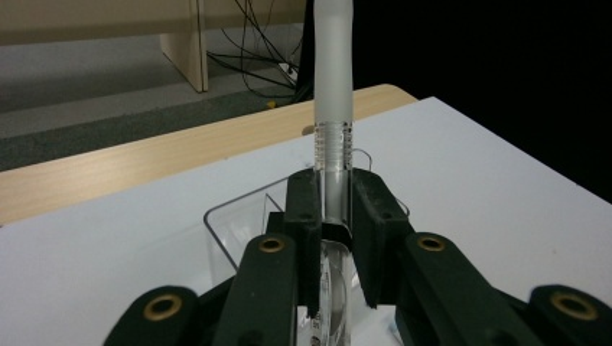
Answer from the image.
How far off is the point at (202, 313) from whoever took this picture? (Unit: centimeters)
6.2
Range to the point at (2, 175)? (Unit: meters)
0.320
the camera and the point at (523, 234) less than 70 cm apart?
yep
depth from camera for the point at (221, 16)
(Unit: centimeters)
151.8
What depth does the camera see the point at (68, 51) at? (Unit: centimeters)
185.4
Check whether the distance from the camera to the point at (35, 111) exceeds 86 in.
nope
